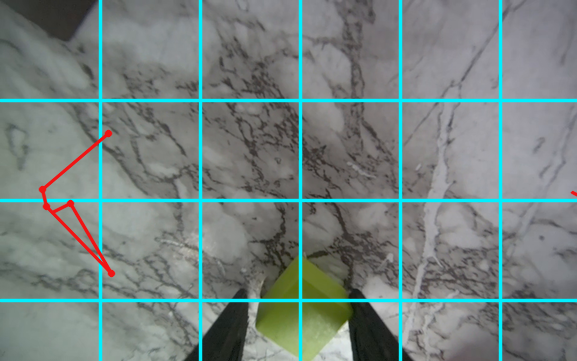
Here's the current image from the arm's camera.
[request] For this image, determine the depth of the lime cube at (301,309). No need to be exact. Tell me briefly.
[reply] Roughly 83 millimeters from the viewpoint.
